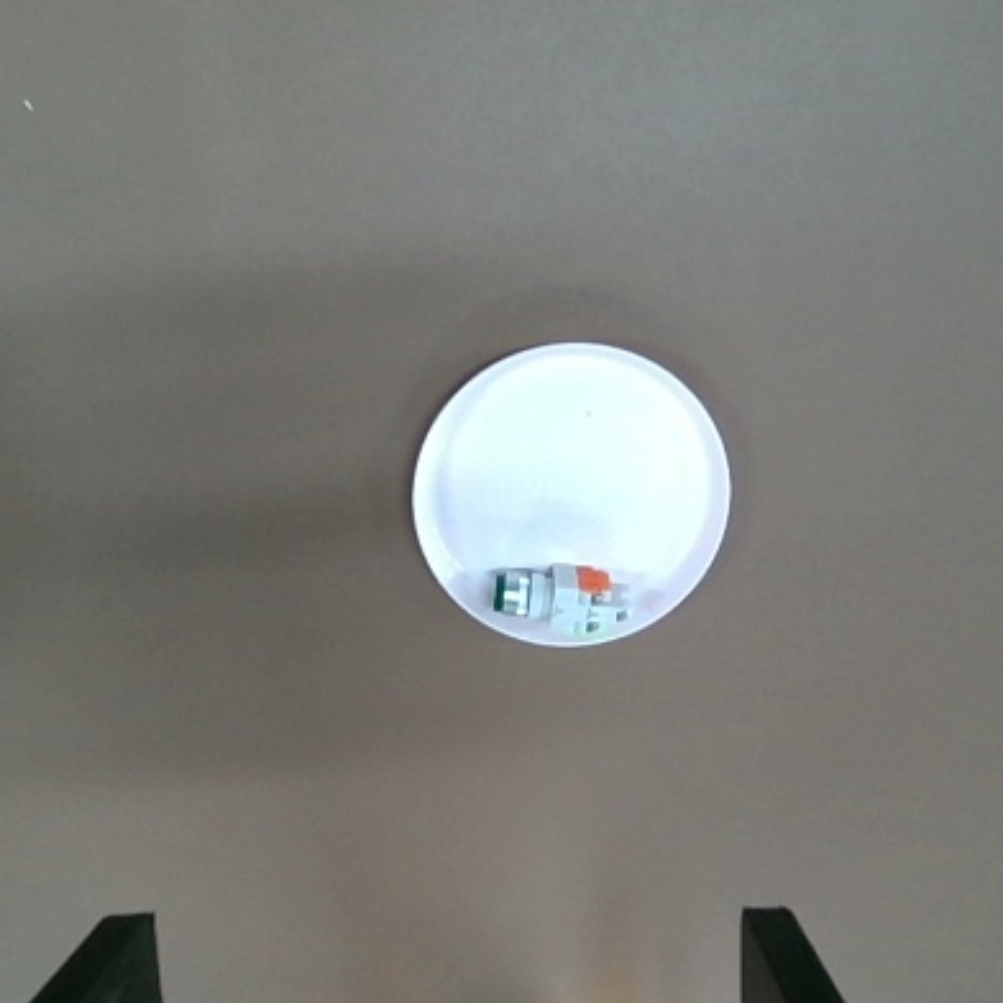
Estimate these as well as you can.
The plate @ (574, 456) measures 7 inches across.
